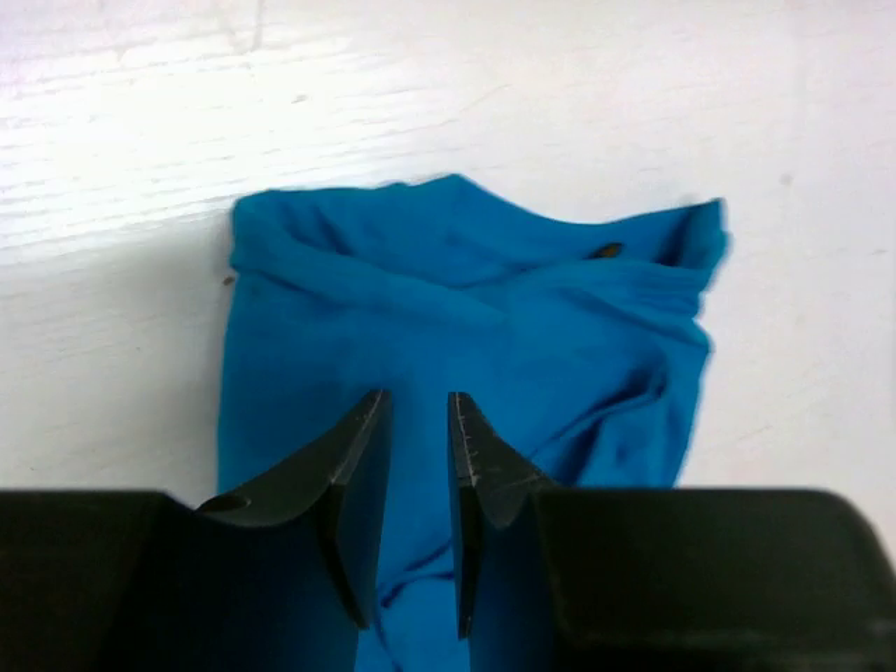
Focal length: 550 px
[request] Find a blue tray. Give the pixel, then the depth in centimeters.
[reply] Not in view
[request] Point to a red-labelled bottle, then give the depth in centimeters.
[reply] No red-labelled bottle in this image
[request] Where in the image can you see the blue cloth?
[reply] <476, 315>
